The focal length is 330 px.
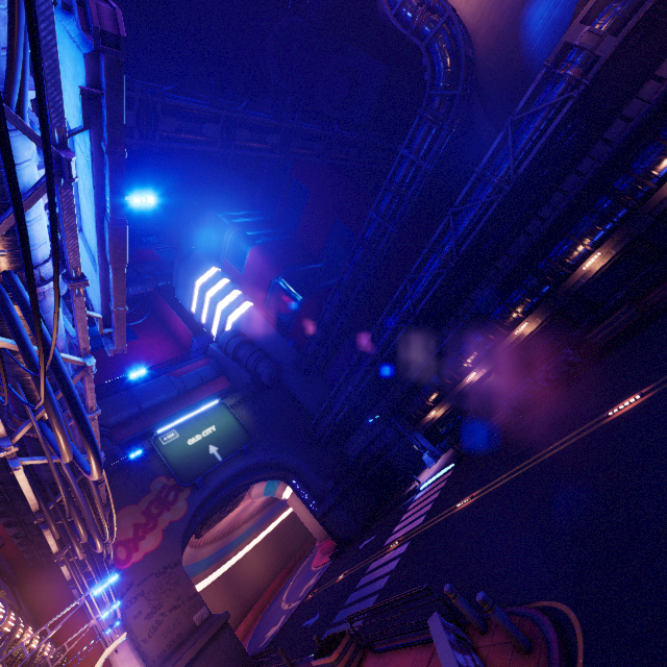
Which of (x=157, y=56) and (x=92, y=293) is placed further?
(x=157, y=56)

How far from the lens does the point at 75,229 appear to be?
6.16 metres

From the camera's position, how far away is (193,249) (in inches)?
1909

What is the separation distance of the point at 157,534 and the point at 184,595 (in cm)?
473

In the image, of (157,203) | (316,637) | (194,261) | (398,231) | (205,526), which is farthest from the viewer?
(157,203)

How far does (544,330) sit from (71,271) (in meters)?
23.4

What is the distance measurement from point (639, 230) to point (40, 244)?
75.4ft

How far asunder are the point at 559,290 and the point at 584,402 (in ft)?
27.8

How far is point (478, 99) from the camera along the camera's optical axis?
84.9 ft

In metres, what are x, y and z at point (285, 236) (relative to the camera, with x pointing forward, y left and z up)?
(46.88, 6.81, 13.70)

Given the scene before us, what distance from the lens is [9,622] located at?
11047 millimetres

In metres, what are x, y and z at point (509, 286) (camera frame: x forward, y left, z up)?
(20.59, -10.84, 2.93)

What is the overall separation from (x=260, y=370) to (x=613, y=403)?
100 feet

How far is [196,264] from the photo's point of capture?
46.5 metres

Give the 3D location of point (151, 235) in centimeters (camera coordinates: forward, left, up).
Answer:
(6034, 3291, 1782)

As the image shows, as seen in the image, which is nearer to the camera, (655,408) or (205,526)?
(655,408)

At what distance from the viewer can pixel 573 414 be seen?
13.1m

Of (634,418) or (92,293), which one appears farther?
(634,418)

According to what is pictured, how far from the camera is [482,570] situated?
9.71 meters

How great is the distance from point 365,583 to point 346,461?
17582 mm

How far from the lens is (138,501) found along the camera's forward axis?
26.4 meters

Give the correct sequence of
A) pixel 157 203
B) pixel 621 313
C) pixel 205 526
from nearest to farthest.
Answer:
pixel 621 313
pixel 205 526
pixel 157 203

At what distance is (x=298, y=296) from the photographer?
128 feet
